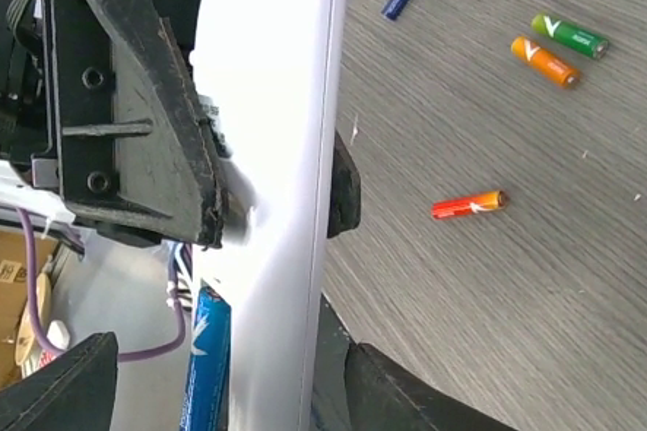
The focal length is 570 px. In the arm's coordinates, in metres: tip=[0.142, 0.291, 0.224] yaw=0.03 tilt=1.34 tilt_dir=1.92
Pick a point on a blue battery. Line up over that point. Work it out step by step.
Blue battery: pixel (211, 352)
Spot straight below the gripper: (229, 347)
Error right in the image ≈ 0.001 m
Error up in the image ≈ -0.002 m
Image right, in the arm's axes = (cos(yaw), sin(yaw)) = (cos(0.03), sin(0.03)) = (1.000, 0.030)
Image up, in the arm's axes = (-sin(yaw), cos(yaw)) = (-0.030, 1.000)
Move = error right × image right + error up × image up = 0.001 × (1.000, 0.030) + (-0.002) × (-0.030, 1.000) = (0.001, -0.002) m
New position = tip + move = (0.142, 0.291) + (0.001, -0.002) = (0.143, 0.289) m
Length of the move = √(0.001² + (-0.002)²) = 0.002 m
Lined up to begin with (within 0.02 m)? 0.002 < 0.02, so yes
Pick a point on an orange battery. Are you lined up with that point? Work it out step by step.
Orange battery: pixel (557, 70)
Spot straight below the gripper: (229, 347)
Error right in the image ≈ 0.020 m
Error up in the image ≈ 0.162 m
Image right, in the arm's axes = (cos(yaw), sin(yaw)) = (cos(0.03), sin(0.03)) = (1.000, 0.030)
Image up, in the arm's axes = (-sin(yaw), cos(yaw)) = (-0.030, 1.000)
Move = error right × image right + error up × image up = 0.020 × (1.000, 0.030) + 0.162 × (-0.030, 1.000) = (0.015, 0.163) m
New position = tip + move = (0.142, 0.291) + (0.015, 0.163) = (0.157, 0.454) m
Length of the move = √(0.015² + 0.163²) = 0.164 m
Lined up (within 0.02 m)? 0.164 ≥ 0.02, so no
